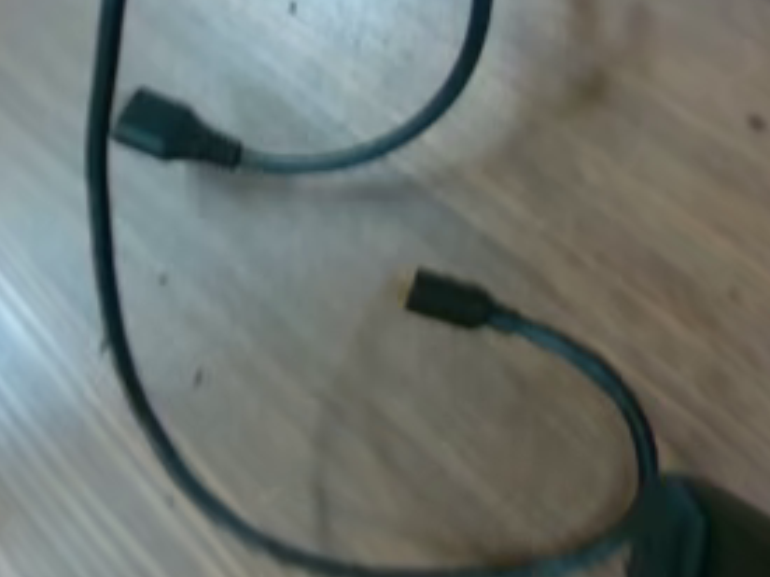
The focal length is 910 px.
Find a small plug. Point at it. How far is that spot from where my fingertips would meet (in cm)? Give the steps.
Where the fingertips would meet: pixel (251, 516), depth: about 9.5 cm
Small plug: pixel (161, 127), depth: about 33.3 cm
Forward = object depth - fingertip depth = 33.3 - 9.5 = 23.8 cm
Right of the fingertips: about -3.4 cm
Down from the fingertips: about -5.5 cm
Straight-line distance = sqrt(forward^2 + right^2 + down^2) = sqrt(23.8^2 + (-3.4)^2 + (-5.5)^2) = 24.7 cm
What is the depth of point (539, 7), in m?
0.282
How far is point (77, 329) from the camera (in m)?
0.350
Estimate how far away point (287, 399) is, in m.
0.307
